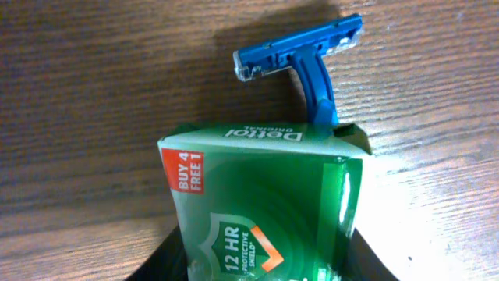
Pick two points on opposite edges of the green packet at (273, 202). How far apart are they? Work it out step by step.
Real size ≈ 4.4 cm
Opposite edges: (175, 202), (356, 202)
Size in the image = 356 - 175 = 181 px
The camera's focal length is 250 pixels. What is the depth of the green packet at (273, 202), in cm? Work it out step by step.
Depth = focal length · real size / size in the image = 250 · 4.4 / 181 = 6.1 cm
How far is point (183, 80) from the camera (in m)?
0.090
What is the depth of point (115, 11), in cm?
8.1
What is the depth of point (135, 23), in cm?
8.3
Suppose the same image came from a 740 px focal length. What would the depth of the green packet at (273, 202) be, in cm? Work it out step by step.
Depth = focal length · real size / size in the image = 740 · 4.4 / 181 = 18.0 cm
